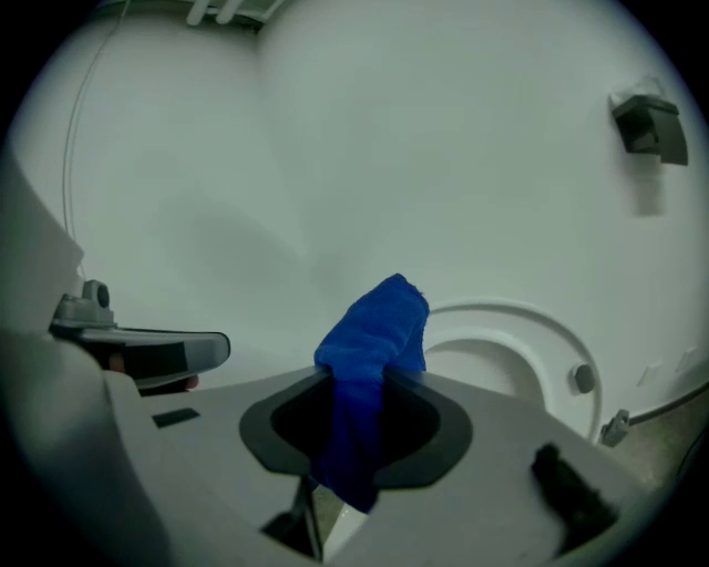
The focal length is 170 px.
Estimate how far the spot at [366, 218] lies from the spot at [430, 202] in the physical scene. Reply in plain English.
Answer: Roughly 0.183 meters.
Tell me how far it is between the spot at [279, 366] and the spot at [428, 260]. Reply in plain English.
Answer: That's roughly 0.610 meters.
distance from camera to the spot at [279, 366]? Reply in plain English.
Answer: 0.546 meters, roughly.
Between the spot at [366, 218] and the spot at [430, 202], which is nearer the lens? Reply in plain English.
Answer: The spot at [430, 202], it seems.
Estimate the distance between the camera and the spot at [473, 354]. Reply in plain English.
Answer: It's 0.159 meters away.
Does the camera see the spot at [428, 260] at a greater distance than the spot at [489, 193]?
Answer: Yes
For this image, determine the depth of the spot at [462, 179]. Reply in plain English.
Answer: Depth: 0.299 meters.
